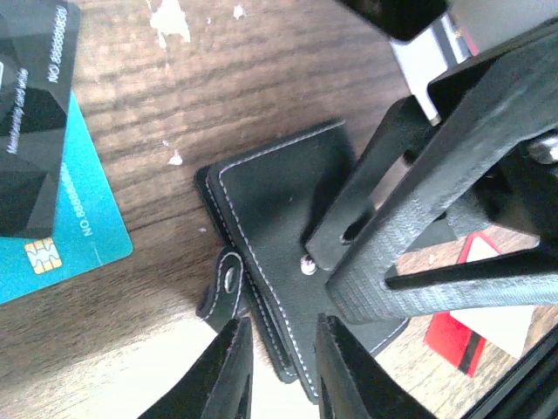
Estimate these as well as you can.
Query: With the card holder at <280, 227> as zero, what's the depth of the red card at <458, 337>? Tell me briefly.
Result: It's 7.6 centimeters farther away.
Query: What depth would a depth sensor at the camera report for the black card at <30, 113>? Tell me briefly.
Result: That's 11.6 centimeters.
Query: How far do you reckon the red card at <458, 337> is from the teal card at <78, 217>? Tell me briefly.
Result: Roughly 21.9 centimeters.
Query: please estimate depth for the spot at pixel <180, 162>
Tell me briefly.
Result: 14.0 centimeters or so.
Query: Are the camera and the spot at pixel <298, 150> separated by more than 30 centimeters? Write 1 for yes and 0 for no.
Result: 0
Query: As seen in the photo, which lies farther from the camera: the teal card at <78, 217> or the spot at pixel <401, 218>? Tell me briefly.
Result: The teal card at <78, 217> is more distant.
